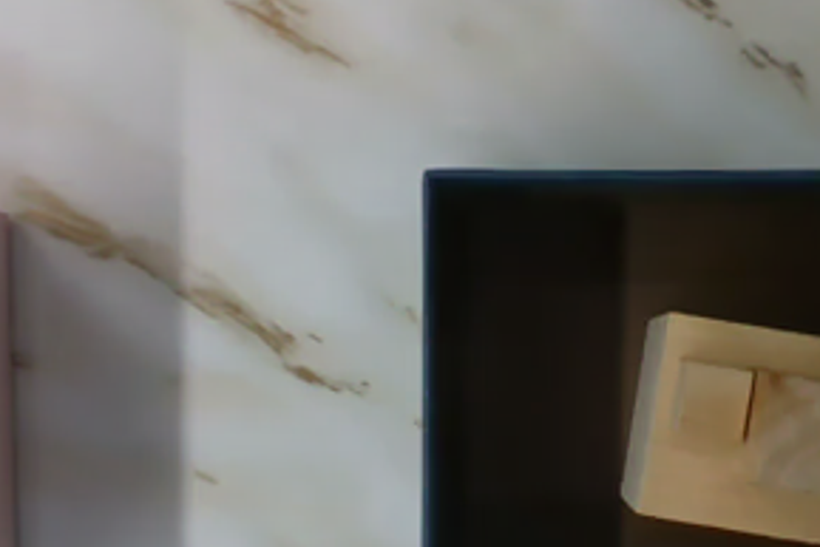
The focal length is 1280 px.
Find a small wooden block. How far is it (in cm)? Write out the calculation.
Position in the image: (810, 415)
Edge pixels: (800, 492), (817, 383)
Apparent span = √((817 − 800)² + (492 − 383)²) = 110 px
True span ≈ 2.9 cm
Distance from the camera = focal length × true span ÷ apparent span = 1280 × 2.9 ÷ 110 = 33.7 cm
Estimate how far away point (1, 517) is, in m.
0.407
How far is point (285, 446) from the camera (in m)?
0.424
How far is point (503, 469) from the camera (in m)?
0.422
